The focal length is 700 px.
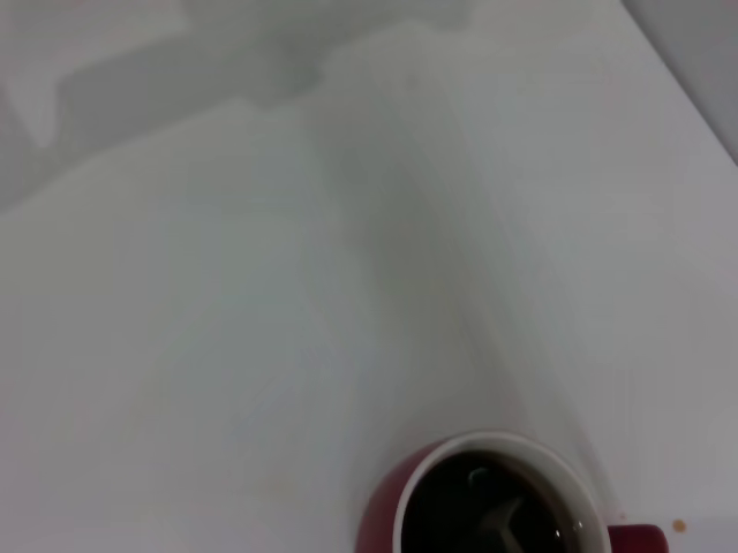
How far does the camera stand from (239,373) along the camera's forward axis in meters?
0.34

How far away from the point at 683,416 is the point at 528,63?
0.769 ft

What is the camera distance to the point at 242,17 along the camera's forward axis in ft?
1.44

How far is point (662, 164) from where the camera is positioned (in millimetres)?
427

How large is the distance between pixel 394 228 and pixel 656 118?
7.45 inches

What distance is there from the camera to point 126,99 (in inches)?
15.81

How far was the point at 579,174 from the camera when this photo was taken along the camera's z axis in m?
0.42

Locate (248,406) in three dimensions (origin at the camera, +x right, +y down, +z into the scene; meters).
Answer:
(-0.061, 0.061, 0.334)

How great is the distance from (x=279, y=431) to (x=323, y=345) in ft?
0.16

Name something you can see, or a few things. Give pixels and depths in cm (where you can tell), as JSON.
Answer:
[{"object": "cup", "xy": [386, 523]}, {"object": "dark liquid", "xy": [499, 516], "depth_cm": 29.1}]

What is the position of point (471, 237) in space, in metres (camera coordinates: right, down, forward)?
(0.053, -0.023, 0.389)

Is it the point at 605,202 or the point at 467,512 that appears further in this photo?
the point at 605,202

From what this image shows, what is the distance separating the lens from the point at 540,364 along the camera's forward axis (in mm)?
361

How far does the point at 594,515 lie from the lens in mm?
255

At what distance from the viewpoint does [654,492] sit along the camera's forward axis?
1.119 feet

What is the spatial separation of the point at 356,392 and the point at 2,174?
0.721 ft

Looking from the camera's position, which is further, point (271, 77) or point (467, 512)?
point (271, 77)
